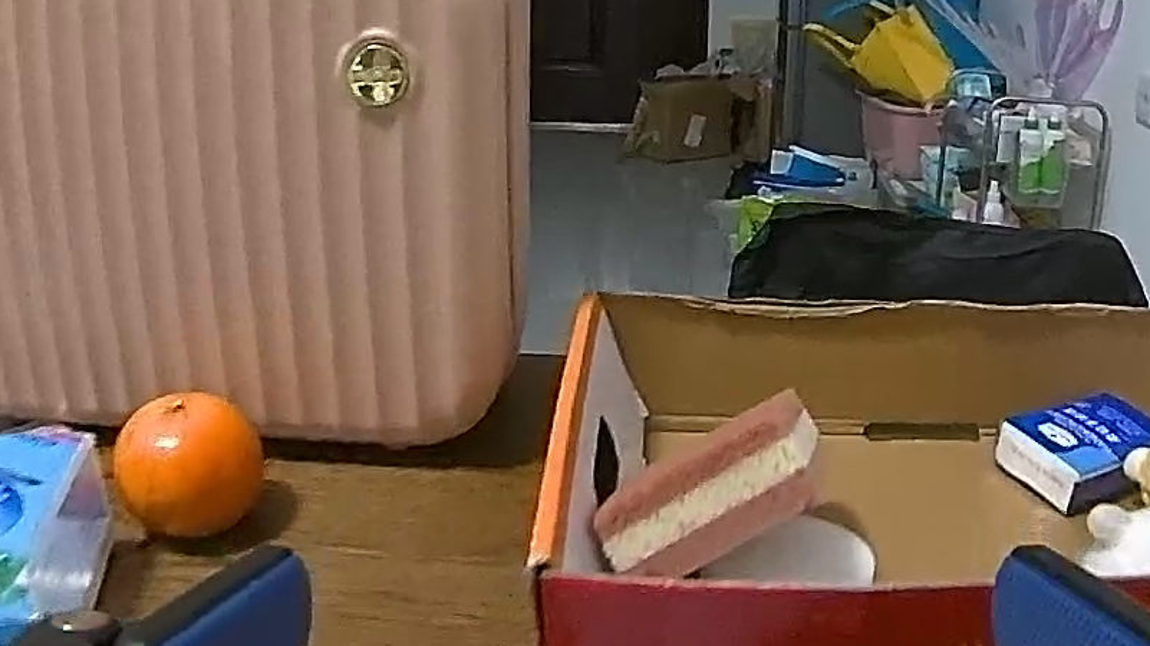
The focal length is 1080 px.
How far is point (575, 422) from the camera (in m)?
0.367
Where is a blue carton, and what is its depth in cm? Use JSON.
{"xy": [1078, 445], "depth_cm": 43.9}
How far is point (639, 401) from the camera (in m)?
0.501
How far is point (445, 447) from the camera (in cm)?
48.5
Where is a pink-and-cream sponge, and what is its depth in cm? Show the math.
Location: (712, 503)
Edges: (687, 451), (740, 545)
Size in pixels = sqrt((740 - 687)^2 + (545 - 451)^2) = 108 px
True size: about 3.3 cm
Distance from the camera = focal length * true size / size in pixels = 1080 * 3.3 / 108 = 33.0 cm
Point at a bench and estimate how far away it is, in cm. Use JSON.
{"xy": [404, 553], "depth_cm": 40.3}
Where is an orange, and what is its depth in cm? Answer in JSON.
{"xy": [188, 462], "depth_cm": 38.4}
